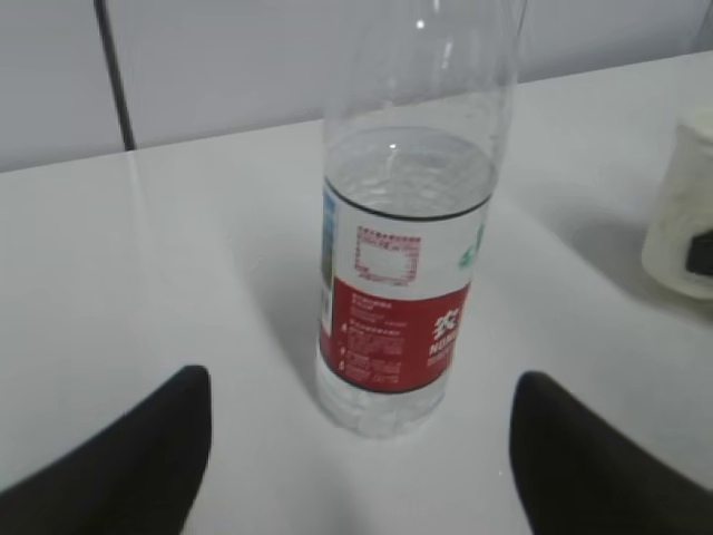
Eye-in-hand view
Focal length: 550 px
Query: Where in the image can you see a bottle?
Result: (x=406, y=279)
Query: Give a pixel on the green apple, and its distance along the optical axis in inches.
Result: not found
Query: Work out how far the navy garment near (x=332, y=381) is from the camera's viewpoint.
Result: not in the image
